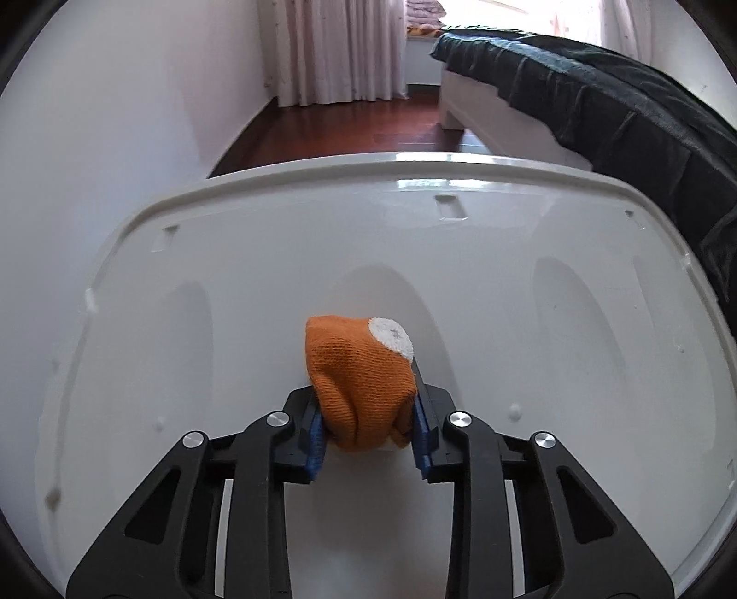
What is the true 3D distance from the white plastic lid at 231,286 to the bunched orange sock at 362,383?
Approximately 11.3 centimeters.
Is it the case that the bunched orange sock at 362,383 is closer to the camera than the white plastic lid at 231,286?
Yes.
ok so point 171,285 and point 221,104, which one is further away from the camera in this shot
Point 221,104.
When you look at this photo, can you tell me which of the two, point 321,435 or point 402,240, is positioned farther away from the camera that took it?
Point 402,240.
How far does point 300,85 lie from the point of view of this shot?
Approximately 132.7 centimeters.
